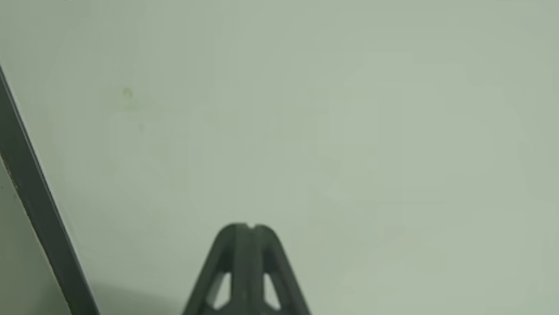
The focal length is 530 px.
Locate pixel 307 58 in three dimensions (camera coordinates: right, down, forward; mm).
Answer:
(33, -112, 626)

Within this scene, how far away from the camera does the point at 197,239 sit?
0.733m

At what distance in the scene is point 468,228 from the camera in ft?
2.254

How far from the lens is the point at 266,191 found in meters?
0.697

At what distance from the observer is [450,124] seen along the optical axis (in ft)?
2.100

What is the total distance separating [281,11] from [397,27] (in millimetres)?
128

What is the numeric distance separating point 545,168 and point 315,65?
29.8 cm

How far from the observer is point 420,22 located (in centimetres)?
60.0

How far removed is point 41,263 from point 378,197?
534mm

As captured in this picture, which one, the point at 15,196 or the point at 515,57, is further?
the point at 15,196

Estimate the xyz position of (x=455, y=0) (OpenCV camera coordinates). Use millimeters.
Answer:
(184, -163, 587)

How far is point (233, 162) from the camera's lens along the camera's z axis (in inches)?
26.91

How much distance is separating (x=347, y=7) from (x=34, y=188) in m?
0.480

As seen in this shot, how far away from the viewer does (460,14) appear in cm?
59.2

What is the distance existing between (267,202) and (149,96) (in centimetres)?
20.5

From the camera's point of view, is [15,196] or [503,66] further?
[15,196]

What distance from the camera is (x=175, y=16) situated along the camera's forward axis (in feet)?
2.017

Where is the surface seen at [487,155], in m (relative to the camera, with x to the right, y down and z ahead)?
(0.248, 0.000, 0.646)

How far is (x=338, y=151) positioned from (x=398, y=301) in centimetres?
24.6

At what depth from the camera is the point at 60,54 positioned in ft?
2.096
